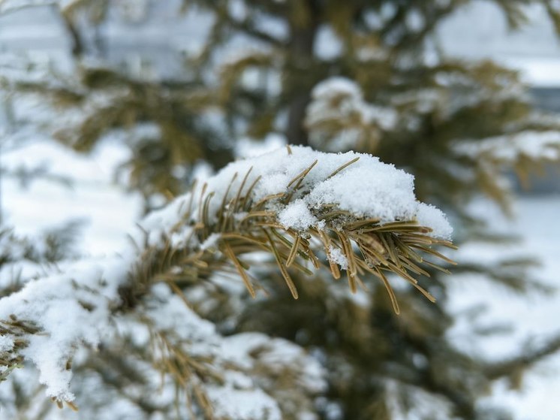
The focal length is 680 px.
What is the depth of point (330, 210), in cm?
17.9
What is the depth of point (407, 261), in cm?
17.6
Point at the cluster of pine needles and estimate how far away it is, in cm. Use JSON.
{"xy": [293, 243], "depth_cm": 18.8}
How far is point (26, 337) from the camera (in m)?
0.20
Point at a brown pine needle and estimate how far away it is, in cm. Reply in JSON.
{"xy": [282, 267], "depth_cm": 19.3}
